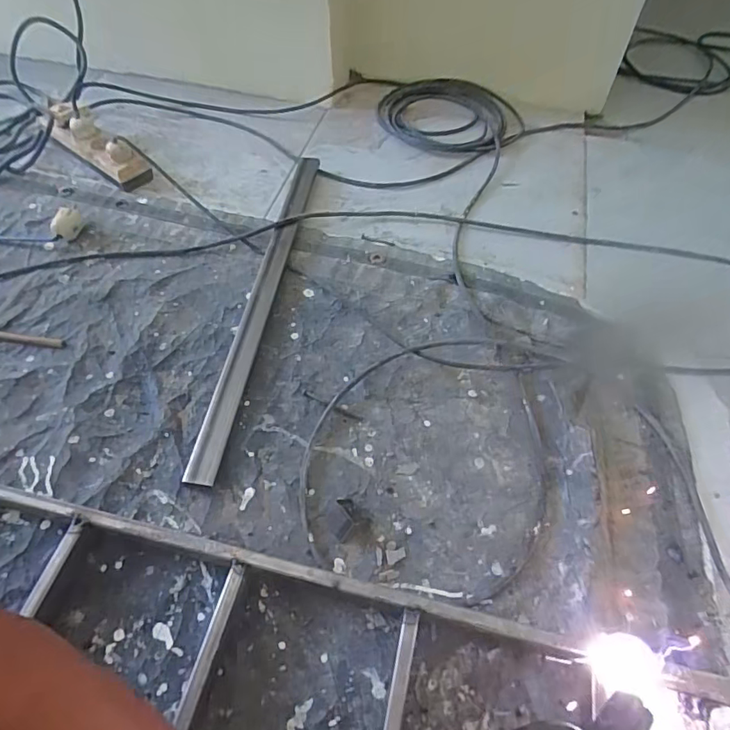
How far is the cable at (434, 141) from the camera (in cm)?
95.3
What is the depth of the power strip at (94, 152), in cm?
84.8
